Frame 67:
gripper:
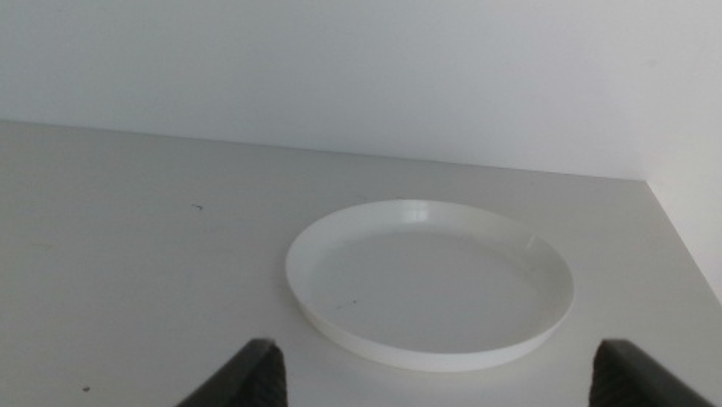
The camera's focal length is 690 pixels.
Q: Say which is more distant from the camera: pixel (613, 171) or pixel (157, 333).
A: pixel (613, 171)
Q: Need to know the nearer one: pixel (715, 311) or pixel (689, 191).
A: pixel (715, 311)
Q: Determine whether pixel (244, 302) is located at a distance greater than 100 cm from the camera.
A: no
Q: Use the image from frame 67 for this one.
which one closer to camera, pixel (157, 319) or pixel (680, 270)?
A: pixel (157, 319)
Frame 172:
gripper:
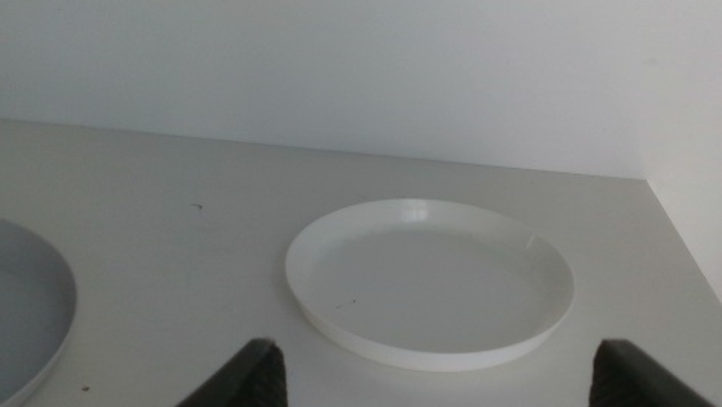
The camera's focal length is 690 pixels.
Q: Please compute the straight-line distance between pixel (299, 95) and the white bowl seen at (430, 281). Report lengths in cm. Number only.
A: 26.5
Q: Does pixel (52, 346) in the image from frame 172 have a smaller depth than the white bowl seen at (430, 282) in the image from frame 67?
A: yes
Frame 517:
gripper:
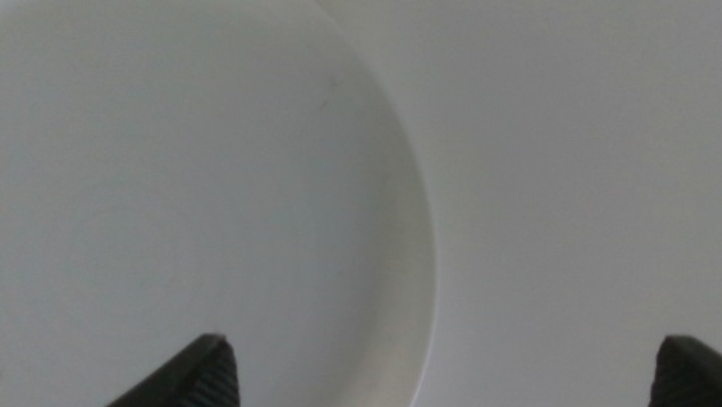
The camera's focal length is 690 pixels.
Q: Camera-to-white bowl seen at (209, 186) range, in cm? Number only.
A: 21.1
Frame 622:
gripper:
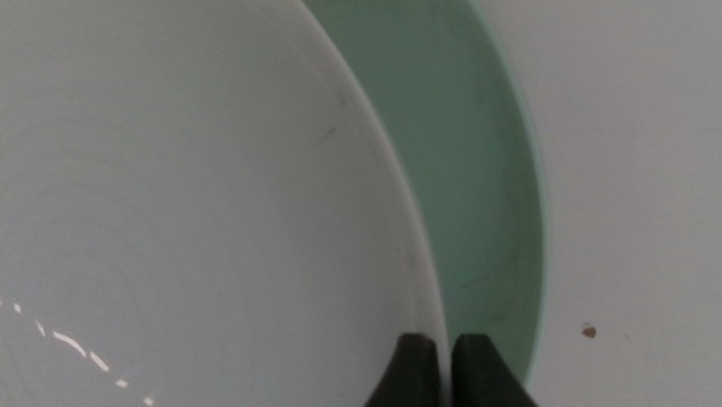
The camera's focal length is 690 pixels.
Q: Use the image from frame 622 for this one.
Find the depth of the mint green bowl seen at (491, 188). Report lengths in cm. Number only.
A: 16.9
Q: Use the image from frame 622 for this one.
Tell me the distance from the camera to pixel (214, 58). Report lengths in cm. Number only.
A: 14.4
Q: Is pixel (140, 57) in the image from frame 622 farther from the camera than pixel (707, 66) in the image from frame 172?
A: no
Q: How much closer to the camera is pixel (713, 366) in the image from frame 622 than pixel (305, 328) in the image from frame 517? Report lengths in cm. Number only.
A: 5.4
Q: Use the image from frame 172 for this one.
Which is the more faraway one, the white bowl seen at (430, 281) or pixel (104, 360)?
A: white bowl seen at (430, 281)
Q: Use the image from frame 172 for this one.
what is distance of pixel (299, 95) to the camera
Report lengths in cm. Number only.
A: 64.8
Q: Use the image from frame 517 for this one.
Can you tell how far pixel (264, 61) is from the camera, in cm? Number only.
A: 20.7
